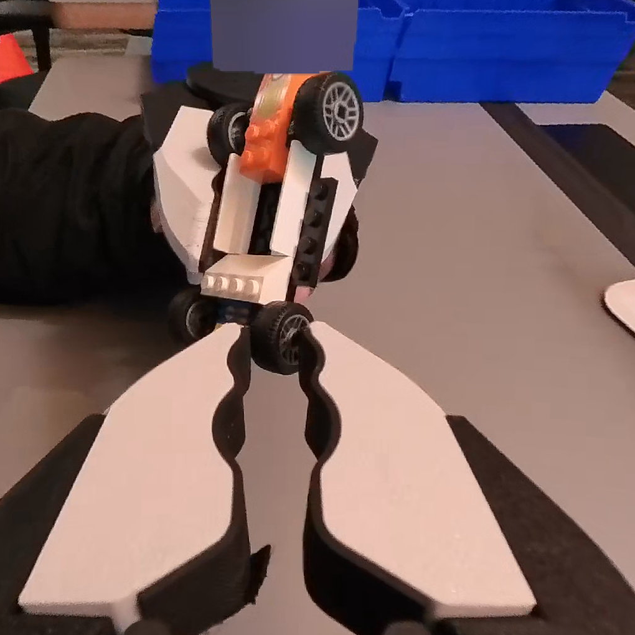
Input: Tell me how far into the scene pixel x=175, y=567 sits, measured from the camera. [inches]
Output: 2.5 inches
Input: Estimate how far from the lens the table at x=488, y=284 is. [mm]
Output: 412 millimetres
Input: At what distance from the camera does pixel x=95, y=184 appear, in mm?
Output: 317 millimetres
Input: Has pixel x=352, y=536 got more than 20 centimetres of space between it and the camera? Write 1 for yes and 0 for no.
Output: 0
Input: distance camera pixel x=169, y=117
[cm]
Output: 20.2 centimetres
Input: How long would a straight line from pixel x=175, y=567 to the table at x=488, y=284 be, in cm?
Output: 38.5 centimetres
